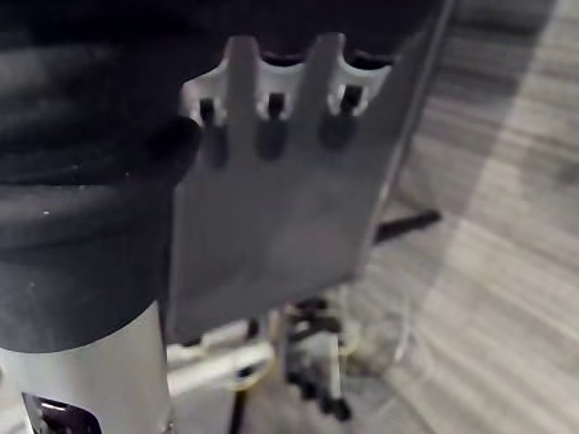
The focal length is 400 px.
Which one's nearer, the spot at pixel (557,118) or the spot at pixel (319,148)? The spot at pixel (319,148).
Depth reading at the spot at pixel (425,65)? 515 millimetres.
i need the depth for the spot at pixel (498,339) 757 millimetres.
